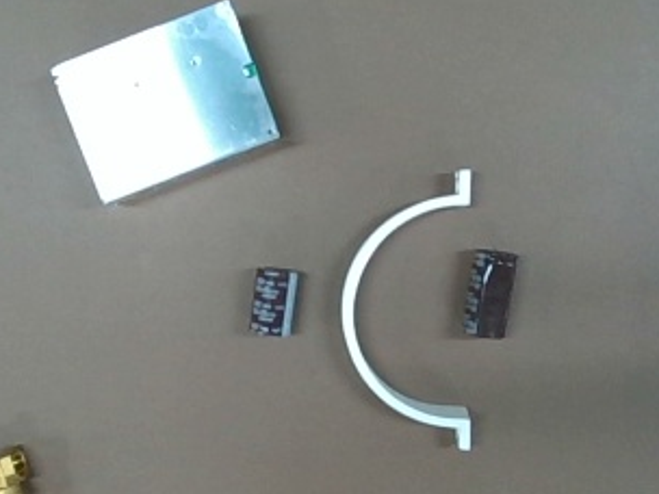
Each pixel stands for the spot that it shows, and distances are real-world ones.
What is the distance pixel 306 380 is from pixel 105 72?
26.2 cm

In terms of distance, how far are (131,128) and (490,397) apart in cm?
32.4

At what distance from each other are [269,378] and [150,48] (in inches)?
9.82

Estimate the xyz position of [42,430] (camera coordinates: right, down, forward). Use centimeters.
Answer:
(-21.7, 13.8, 62.0)

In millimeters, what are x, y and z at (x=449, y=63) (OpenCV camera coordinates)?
(86, -131, 612)

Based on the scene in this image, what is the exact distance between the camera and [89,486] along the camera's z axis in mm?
623

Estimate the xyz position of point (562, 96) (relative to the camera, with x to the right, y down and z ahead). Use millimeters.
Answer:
(167, -108, 615)

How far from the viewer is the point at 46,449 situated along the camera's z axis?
621 mm

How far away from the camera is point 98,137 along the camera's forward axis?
1.871 ft

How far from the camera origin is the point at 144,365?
619mm

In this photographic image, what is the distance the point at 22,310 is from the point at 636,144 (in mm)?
466

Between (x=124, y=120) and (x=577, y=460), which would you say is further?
(x=577, y=460)

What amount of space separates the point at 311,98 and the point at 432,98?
0.287 ft

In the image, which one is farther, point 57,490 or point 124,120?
point 57,490

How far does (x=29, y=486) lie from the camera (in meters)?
0.622

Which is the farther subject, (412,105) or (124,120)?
(412,105)

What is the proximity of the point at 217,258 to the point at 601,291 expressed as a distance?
0.928 feet

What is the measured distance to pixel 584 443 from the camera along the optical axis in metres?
0.630

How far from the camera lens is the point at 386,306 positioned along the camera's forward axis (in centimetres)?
62.0

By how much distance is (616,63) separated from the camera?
2.017 ft

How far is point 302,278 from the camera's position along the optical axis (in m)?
0.618
